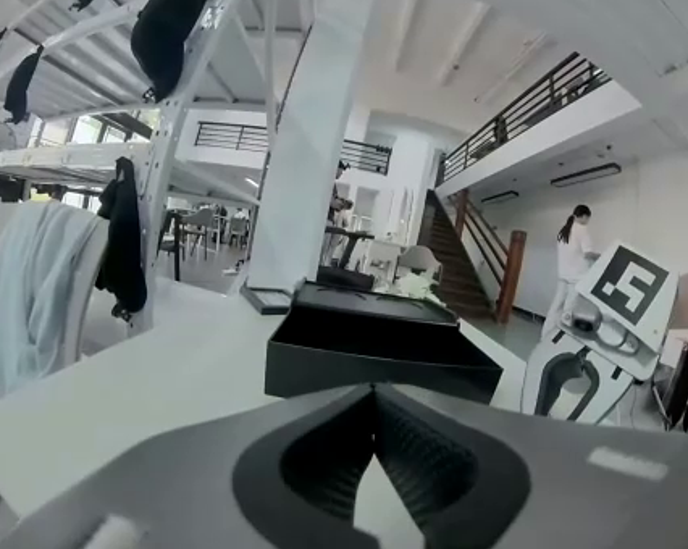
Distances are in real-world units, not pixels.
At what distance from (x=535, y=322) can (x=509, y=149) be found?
2.878 metres

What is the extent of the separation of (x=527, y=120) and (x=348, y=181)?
14.651ft

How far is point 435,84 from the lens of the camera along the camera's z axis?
5.004 metres

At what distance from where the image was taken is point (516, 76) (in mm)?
3588

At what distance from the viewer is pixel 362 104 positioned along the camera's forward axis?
5.519m

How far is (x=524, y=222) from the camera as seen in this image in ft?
12.811

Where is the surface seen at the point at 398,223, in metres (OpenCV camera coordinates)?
(0.755, -0.722, 3.311)

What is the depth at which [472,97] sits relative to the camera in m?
4.766

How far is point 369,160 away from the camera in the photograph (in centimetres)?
624.5

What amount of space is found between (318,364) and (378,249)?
265.7cm

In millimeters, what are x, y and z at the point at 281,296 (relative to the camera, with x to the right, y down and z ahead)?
(-145, 51, 564)

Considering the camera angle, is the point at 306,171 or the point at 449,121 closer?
the point at 306,171

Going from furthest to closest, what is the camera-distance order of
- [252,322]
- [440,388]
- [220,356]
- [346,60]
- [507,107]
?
[507,107] → [346,60] → [252,322] → [220,356] → [440,388]

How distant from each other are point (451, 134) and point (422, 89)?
1429 millimetres

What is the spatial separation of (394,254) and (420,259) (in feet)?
1.020

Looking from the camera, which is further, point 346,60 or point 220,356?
point 346,60

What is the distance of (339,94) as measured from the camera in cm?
75.5

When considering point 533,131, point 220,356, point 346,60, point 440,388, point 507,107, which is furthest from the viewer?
point 507,107

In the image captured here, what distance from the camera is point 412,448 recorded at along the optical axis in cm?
7.0

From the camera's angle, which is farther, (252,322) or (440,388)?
(252,322)

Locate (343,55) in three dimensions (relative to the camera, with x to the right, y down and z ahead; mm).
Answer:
(-27, -830, 734)

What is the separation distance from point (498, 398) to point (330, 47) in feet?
3.853

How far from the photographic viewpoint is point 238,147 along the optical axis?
18.134 feet
